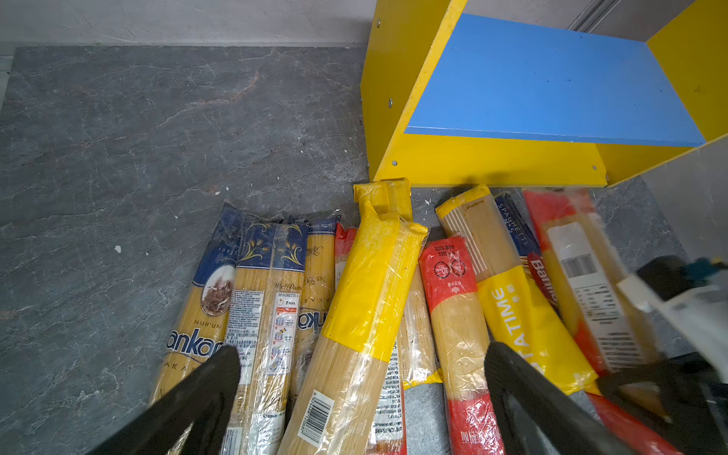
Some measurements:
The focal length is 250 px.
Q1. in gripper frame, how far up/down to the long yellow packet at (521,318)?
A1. 16.7cm down

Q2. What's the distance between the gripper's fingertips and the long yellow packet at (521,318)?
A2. 31.5cm

